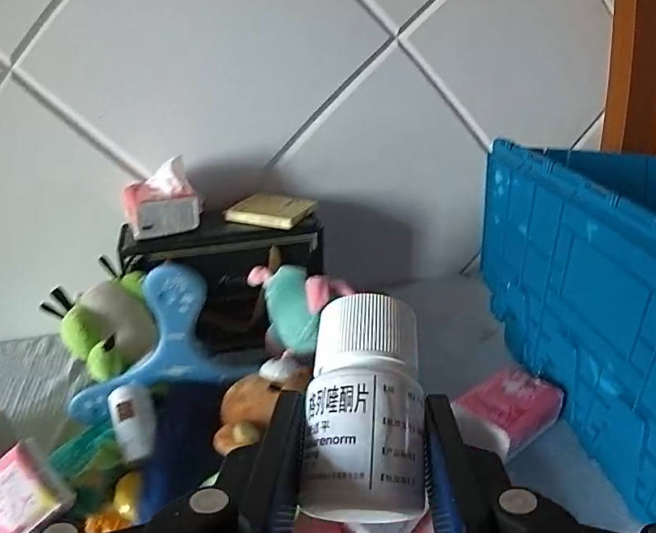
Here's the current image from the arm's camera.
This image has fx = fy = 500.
1. i need the depth for the point at [655, 330]
(in millimetres) A rough figure will do.
335 mm.
2. From where this photo was taken, how far away is the point at [651, 120] (millimetres)? A rough figure will do.
803 mm.
3. Judging from the image, how far is the point at [626, 272] from the point at [465, 466] (millimetres)? A rough figure will do.
366 mm.
4. The point at [626, 272] vs the point at [124, 284]: is the first one farther from the camera?
Nope.
5. Quick one: depth of the point at [465, 466] (millimetres)? A rough figure will do.
89 mm.
6. Of the point at [438, 406] and the point at [554, 134], which is a longer way from the camera?
The point at [554, 134].
7. The point at [554, 134] is how far from the point at [651, 120] (millimetres)? A rough figure will do.
211 mm.
